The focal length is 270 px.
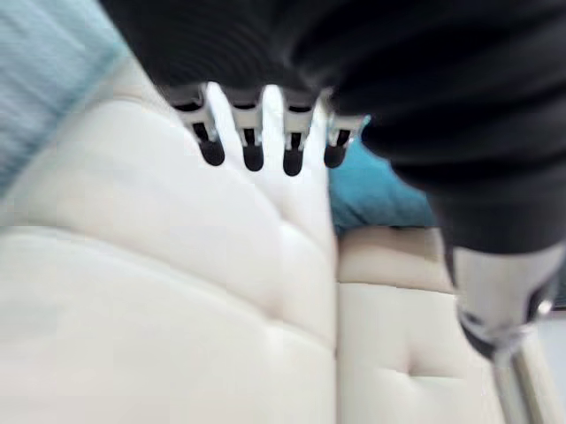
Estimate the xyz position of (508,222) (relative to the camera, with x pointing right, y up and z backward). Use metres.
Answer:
(0.083, -0.001, -0.100)

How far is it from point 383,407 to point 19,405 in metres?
0.558

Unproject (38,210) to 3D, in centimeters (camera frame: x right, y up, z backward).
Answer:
(-20.8, 0.8, -21.9)

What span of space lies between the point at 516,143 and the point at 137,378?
0.921 ft

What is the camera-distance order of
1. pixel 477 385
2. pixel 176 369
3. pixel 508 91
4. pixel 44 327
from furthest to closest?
1. pixel 477 385
2. pixel 176 369
3. pixel 44 327
4. pixel 508 91

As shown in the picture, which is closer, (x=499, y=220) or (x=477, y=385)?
(x=499, y=220)

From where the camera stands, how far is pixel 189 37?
0.077 m

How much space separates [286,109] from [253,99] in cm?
2.0

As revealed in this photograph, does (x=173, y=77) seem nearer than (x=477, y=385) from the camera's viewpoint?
Yes

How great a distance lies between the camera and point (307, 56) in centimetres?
7.4

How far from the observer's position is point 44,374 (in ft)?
0.578

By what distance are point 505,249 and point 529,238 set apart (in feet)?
0.033

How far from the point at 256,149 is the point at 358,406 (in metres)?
0.567

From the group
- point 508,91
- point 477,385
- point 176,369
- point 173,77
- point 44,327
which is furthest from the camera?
point 477,385

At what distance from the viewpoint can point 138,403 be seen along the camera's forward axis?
0.214 m

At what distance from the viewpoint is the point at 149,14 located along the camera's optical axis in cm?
7.1

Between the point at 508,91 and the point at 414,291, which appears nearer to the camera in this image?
the point at 508,91

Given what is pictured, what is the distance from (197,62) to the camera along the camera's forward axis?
0.087 m

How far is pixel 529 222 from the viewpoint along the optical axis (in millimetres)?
97

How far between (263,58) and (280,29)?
0.014 metres

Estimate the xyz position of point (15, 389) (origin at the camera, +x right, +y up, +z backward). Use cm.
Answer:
(-17.6, -10.9, -16.5)

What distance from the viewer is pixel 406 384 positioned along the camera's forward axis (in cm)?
52.9

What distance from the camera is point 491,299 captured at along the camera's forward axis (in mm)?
138
